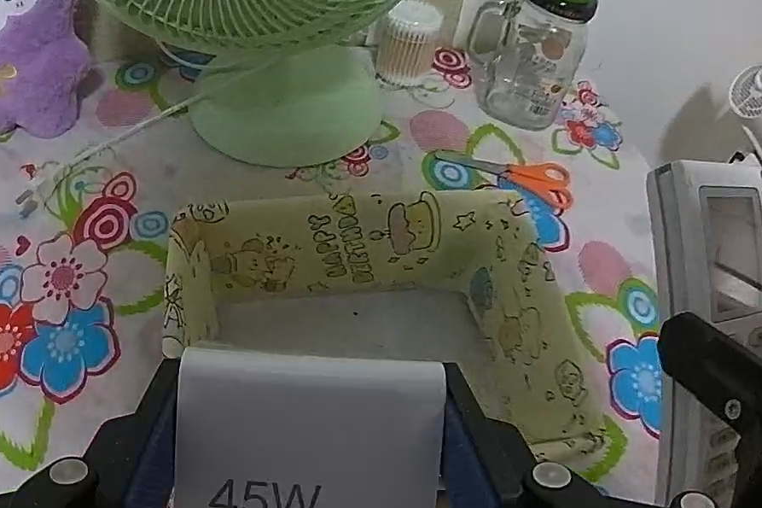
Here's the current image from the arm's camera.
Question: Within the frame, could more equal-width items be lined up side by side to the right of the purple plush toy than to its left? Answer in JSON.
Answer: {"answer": "yes"}

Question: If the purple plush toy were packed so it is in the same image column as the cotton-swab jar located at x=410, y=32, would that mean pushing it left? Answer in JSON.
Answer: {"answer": "no"}

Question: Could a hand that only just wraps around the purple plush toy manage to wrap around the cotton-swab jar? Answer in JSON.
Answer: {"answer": "yes"}

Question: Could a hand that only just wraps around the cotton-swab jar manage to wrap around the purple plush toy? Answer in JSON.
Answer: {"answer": "no"}

